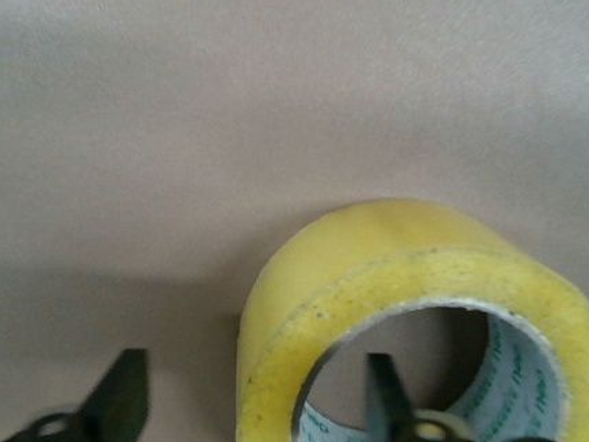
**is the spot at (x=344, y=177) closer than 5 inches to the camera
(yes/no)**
no

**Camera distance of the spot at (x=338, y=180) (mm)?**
roughly 169 millimeters

